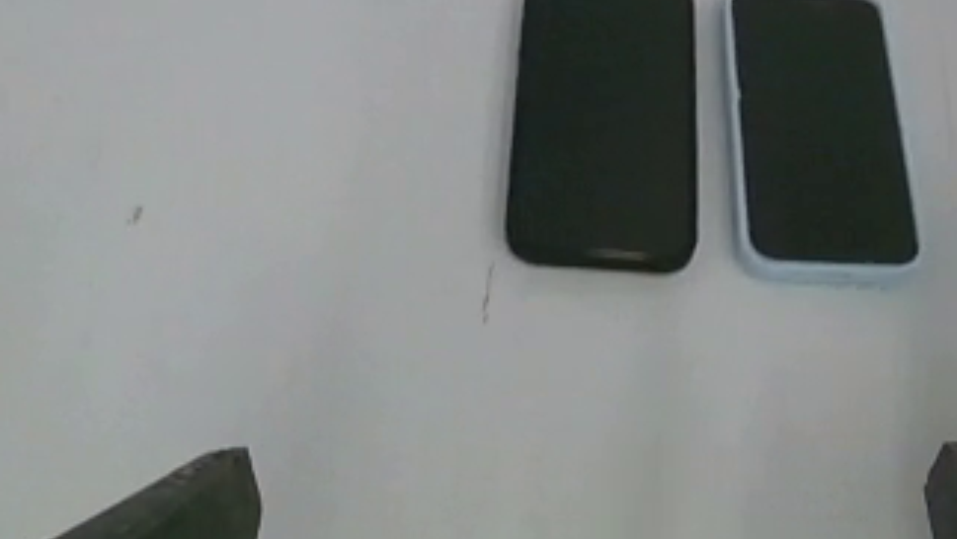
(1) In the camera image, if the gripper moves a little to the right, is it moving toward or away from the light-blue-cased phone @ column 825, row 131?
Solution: toward
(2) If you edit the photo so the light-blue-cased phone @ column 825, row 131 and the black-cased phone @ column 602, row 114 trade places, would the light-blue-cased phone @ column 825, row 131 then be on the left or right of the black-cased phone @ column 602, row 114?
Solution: left
